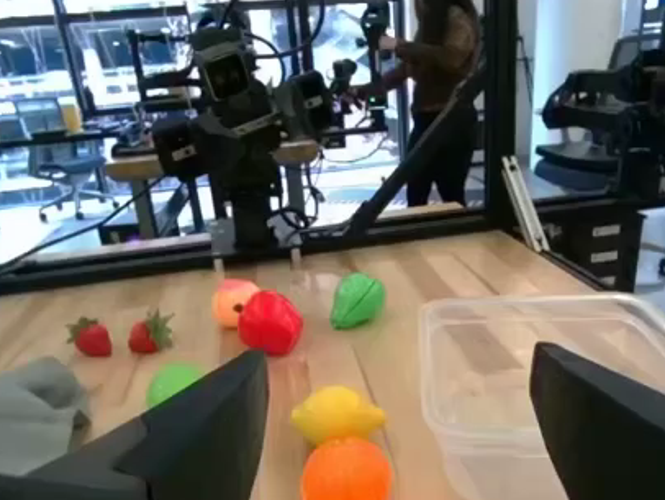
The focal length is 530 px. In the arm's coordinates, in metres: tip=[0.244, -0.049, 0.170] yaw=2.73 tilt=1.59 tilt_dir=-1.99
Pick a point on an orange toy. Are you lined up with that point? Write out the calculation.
Orange toy: pixel (348, 477)
Where the gripper would land, going straight down: below the picture
Error right in the picture: about -0.019 m
Error up in the picture: about 0.144 m
Picture right, in the arm's axes = (cos(yaw), sin(yaw)) = (cos(2.73), sin(2.73)) = (-0.916, 0.400)
Picture up, in the arm's axes = (-sin(yaw), cos(yaw)) = (-0.400, -0.916)
Move = error right * picture right + error up * picture up = -0.019 * (-0.916, 0.400) + 0.144 * (-0.400, -0.916) = (-0.040, -0.140) m
Goal = tip + move = (0.244, -0.049) + (-0.040, -0.140) = (0.204, -0.189) m
Distance to move = sqrt((-0.040)^2 + (-0.140)^2) = 0.146 m
Lined up (within 0.02 m)? 0.146 >= 0.02, so no
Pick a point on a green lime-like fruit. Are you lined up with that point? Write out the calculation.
Green lime-like fruit: pixel (362, 290)
Where the gripper would land, going straight down: below the picture
Error right in the picture: about -0.004 m
Error up in the picture: about 0.399 m
Picture right, in the arm's axes = (cos(yaw), sin(yaw)) = (cos(2.73), sin(2.73)) = (-0.916, 0.400)
Picture up, in the arm's axes = (-sin(yaw), cos(yaw)) = (-0.400, -0.916)
Move = error right * picture right + error up * picture up = -0.004 * (-0.916, 0.400) + 0.399 * (-0.400, -0.916) = (-0.156, -0.367) m
Goal = tip + move = (0.244, -0.049) + (-0.156, -0.367) = (0.088, -0.416) m
Distance to move = sqrt((-0.156)^2 + (-0.367)^2) = 0.399 m
Lined up (within 0.02 m)? 0.399 >= 0.02, so no
